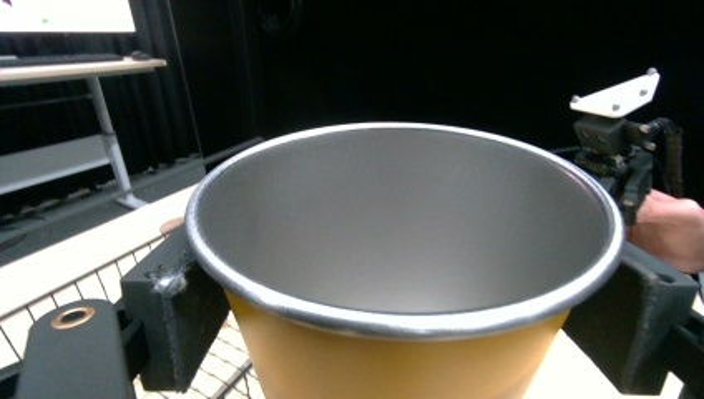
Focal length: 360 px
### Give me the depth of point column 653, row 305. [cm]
6.3cm

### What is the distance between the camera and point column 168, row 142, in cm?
243.8cm

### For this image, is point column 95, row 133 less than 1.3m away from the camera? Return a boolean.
False

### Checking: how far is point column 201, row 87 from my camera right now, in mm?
1440mm

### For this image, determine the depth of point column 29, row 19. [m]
1.544m

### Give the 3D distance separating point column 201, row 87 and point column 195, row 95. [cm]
4.3cm

